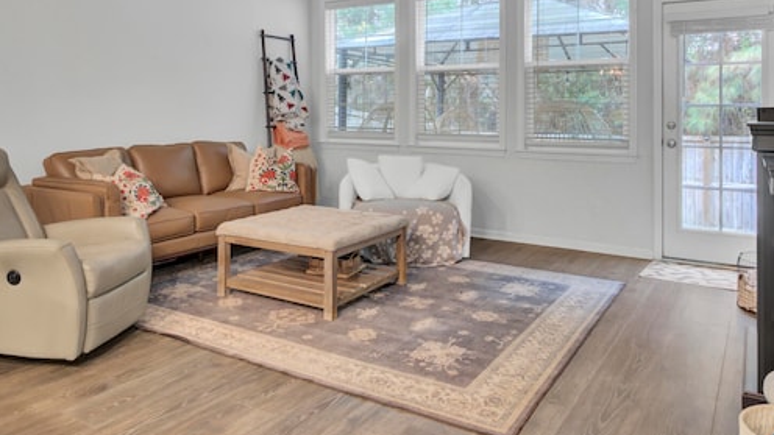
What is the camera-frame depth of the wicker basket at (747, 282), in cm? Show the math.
Opposite edges: (746, 251), (747, 312)
Physical span across the line of sight ~ 35.3 cm
Apparent span = sqrt((747 - 746)**2 + (312 - 251)**2) = 61 px
Focal length ~ 600 px
Distance = focal length * physical span / apparent span = 600 * 35.3 / 61 = 347.2 cm
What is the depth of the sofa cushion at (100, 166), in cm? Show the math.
Opposite edges: (74, 170), (124, 159)
Physical span across the line of sight ~ 34.9 cm
Apparent span = sqrt((124 - 74)**2 + (170 - 159)**2) = 51 px
Distance = focal length * physical span / apparent span = 600 * 34.9 / 51 = 410.6 cm
